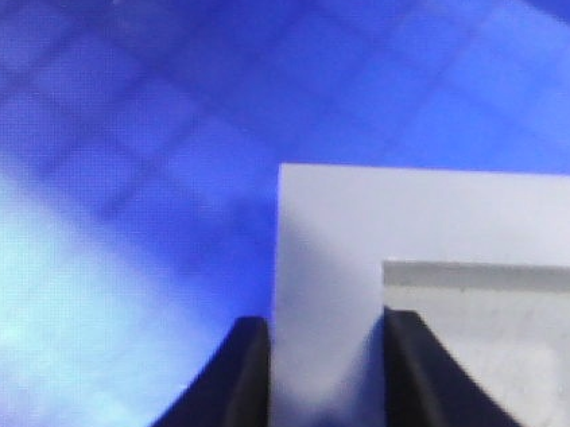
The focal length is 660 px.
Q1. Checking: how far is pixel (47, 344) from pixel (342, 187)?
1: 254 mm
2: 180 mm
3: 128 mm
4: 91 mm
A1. 3

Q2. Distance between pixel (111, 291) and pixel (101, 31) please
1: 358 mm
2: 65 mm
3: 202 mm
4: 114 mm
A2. 4

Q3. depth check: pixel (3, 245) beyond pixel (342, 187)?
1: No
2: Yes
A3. 2

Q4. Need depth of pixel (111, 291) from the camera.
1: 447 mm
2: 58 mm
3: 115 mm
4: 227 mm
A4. 4

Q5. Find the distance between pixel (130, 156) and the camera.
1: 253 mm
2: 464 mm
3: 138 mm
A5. 1

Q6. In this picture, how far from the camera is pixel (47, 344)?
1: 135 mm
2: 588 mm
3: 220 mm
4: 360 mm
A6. 3

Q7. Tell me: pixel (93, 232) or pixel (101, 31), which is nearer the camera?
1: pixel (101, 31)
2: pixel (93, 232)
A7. 2

